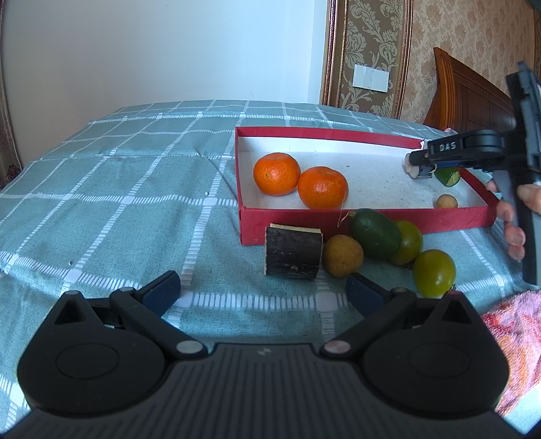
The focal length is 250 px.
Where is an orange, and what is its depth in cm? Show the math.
Location: (277, 171)
Edge pixels: (253, 174), (300, 174)
Apparent size = 300 - 253 = 47 px
Real size ≈ 4.2 cm
Depth = focal length · real size / apparent size = 250 · 4.2 / 47 = 22.3 cm
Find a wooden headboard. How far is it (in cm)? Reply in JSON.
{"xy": [466, 102], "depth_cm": 90.0}
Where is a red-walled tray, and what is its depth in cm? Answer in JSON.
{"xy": [380, 185], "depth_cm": 27.5}
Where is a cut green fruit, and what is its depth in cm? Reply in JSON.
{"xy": [449, 176], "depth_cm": 27.4}
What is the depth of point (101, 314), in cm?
8.0
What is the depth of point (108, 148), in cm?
33.2
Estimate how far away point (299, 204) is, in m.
0.229
